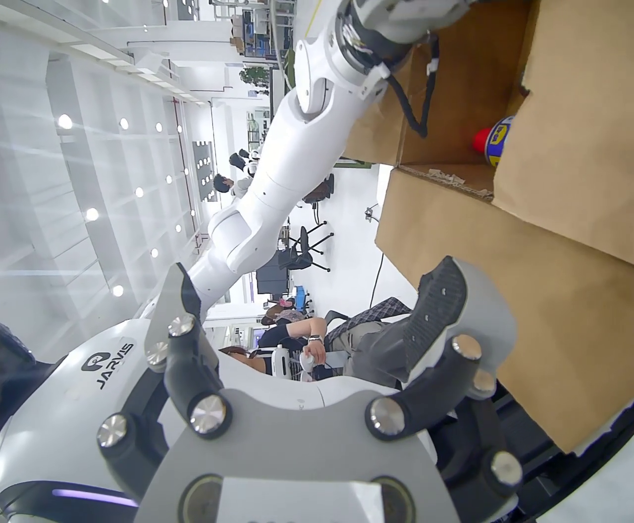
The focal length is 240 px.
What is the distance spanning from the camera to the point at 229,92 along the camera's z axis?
5.98m

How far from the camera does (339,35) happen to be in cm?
18.2

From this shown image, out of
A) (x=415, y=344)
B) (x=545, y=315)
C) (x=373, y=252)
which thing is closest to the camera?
(x=415, y=344)

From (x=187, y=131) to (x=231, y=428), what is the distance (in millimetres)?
7817

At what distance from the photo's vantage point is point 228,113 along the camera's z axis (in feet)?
19.94

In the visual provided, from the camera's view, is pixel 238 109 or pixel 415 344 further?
pixel 238 109

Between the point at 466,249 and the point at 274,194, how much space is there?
231 mm

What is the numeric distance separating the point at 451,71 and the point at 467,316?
13.63 inches

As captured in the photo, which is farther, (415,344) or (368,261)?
(368,261)

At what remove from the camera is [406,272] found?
293mm

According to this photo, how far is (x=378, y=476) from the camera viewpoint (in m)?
0.05

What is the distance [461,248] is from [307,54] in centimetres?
24.6

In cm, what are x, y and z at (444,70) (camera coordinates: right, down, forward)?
(17.2, -22.5, 27.2)

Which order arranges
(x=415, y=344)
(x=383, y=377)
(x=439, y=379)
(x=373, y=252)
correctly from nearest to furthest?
(x=439, y=379)
(x=415, y=344)
(x=383, y=377)
(x=373, y=252)

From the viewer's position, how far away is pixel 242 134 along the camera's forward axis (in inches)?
247.32

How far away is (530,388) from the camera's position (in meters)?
0.15

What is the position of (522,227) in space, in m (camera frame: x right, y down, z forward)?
(0.153, -0.017, 0.155)

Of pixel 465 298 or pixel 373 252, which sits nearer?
pixel 465 298

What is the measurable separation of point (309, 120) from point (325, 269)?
127.52 inches

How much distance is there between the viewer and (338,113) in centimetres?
25.2

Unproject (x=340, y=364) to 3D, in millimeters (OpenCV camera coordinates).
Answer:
(149, 501, 1032)

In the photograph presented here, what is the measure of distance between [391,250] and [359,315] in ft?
3.05

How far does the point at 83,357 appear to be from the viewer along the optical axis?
1.005 ft
